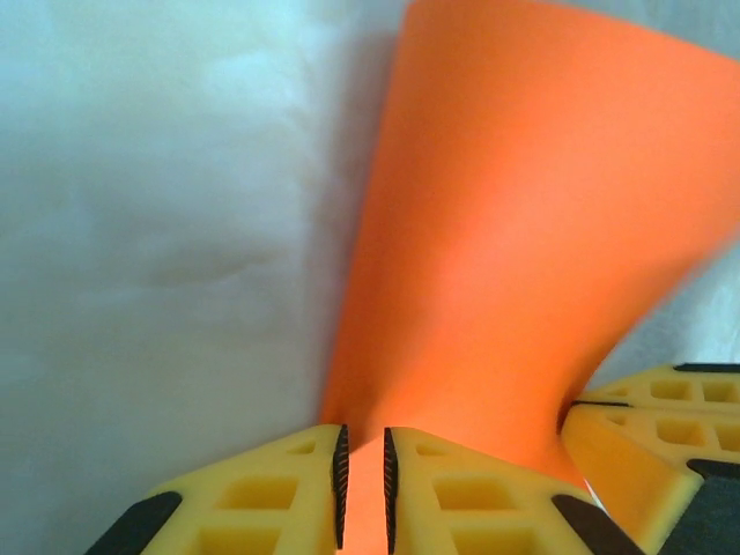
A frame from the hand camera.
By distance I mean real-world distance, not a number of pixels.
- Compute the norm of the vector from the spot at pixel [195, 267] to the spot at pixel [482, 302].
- Approximately 72 mm
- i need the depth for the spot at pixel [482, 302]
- Approximately 116 mm
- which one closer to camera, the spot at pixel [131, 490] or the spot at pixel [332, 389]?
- The spot at pixel [131, 490]
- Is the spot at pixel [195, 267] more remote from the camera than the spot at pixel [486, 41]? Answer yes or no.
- No
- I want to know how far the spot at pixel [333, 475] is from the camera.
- Approximately 78 mm
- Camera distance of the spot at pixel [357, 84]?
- Approximately 89 mm
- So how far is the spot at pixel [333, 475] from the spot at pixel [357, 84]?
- Approximately 73 mm
